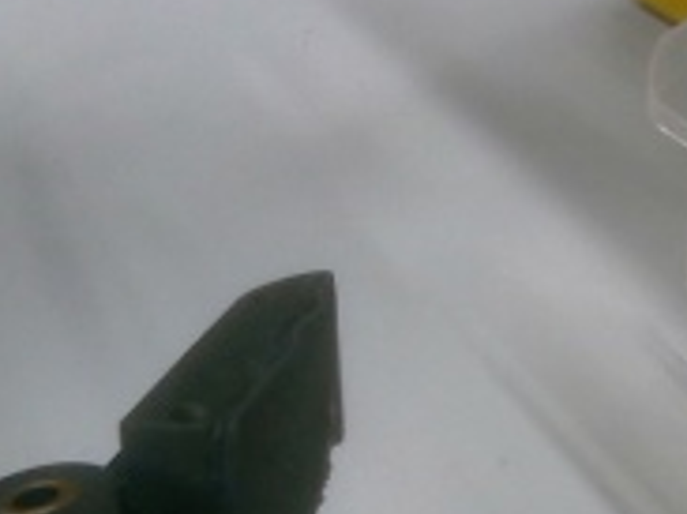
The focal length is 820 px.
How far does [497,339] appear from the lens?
0.227 metres

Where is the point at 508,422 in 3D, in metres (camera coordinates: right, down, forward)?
(0.043, 0.043, 0.209)

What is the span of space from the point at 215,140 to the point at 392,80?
2.70 inches

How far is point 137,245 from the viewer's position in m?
0.288

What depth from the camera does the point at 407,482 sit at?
0.675 ft

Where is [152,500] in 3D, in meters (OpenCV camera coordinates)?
(-0.015, 0.020, 0.073)

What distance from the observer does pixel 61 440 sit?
0.243m

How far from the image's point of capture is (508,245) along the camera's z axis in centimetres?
24.8

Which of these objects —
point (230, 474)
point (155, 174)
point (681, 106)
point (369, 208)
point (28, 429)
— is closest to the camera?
point (230, 474)

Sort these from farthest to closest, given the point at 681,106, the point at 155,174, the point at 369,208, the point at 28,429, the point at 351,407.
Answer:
the point at 155,174 > the point at 369,208 > the point at 28,429 > the point at 351,407 > the point at 681,106

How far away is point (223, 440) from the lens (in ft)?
0.231

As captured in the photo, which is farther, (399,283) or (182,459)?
(399,283)

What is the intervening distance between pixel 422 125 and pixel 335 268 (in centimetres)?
6.8

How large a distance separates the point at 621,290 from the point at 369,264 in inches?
3.06

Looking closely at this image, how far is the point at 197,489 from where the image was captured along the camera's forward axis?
71 mm

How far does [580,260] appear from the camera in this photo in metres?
0.237

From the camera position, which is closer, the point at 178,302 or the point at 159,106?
the point at 178,302

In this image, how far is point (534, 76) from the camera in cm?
29.8

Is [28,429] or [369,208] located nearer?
[28,429]

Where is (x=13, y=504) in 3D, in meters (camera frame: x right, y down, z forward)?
(-0.026, 0.020, 0.072)

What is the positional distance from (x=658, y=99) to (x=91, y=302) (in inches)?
7.64

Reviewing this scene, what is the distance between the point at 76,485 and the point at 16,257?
241mm

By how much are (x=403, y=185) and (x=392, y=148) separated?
0.065ft
